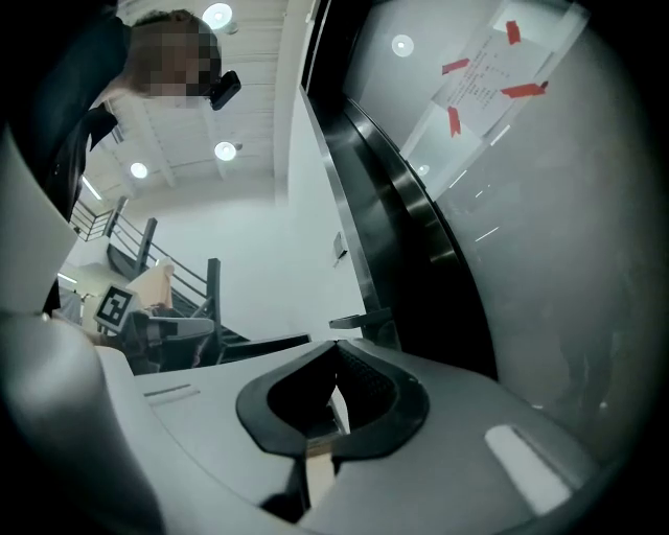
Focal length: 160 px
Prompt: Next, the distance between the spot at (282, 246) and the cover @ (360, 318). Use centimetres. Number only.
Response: 387.6

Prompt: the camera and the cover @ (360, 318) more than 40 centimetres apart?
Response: nope

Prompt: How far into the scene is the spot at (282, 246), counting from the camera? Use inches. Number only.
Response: 151.9

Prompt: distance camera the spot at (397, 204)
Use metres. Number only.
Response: 0.496

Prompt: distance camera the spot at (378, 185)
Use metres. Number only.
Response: 0.512

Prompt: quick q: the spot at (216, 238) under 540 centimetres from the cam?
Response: yep

